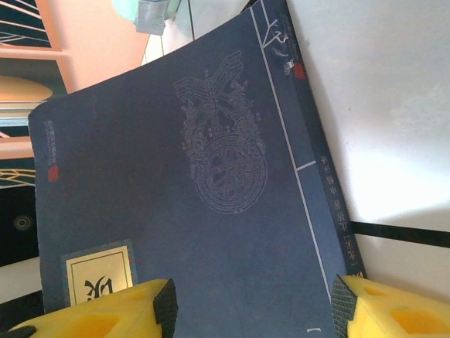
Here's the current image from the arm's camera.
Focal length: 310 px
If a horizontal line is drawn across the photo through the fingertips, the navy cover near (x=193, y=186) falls above it.
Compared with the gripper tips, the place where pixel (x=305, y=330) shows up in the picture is lower.
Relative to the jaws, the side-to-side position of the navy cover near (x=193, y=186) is 0.026 meters to the left.
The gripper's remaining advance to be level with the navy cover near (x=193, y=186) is 0.055 meters.
